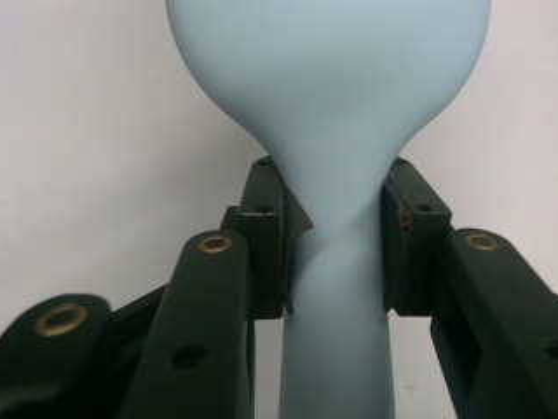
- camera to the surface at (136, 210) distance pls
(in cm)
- About 16.1 cm.
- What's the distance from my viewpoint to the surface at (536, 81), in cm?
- About 17.9 cm.
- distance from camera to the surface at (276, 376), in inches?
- About 5.7 in.
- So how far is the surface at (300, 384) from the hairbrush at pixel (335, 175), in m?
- About 0.051 m.
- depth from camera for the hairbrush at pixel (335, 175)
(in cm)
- About 8.5 cm.
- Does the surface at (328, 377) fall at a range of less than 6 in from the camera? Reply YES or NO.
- YES.
